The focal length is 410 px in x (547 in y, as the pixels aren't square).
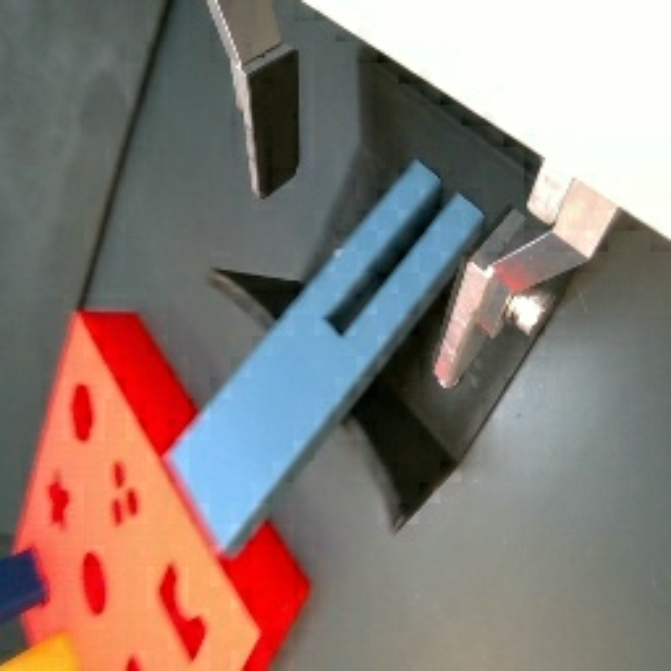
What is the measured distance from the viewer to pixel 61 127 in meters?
0.34

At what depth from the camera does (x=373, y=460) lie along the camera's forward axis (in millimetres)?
163

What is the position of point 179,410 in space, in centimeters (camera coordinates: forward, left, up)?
(30.2, 10.9, -4.0)

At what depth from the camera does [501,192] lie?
6.62 inches

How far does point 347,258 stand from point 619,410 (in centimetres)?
12.5

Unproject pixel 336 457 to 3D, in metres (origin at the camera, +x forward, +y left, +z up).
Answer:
(0.246, -0.006, -0.053)

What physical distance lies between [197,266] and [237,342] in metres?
0.06

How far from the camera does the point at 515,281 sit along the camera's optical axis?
0.11 metres

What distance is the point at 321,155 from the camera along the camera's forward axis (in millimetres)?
250

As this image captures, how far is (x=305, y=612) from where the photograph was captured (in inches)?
10.24

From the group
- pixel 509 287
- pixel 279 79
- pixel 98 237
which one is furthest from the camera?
pixel 98 237

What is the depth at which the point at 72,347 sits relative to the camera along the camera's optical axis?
31.6 cm

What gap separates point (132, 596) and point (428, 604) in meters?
0.20

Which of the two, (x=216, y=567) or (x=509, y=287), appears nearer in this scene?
(x=509, y=287)

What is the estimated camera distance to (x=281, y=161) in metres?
0.16

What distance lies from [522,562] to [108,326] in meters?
0.31

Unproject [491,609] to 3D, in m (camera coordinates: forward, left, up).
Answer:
(0.199, -0.080, -0.099)

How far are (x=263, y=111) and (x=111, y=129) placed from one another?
0.876 ft

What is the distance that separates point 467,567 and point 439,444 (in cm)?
5.0

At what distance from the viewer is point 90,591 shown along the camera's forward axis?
1.034 ft

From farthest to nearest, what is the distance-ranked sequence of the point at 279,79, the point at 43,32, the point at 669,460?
the point at 43,32, the point at 669,460, the point at 279,79

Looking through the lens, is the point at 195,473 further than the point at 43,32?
No

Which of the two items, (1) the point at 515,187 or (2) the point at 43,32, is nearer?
(1) the point at 515,187
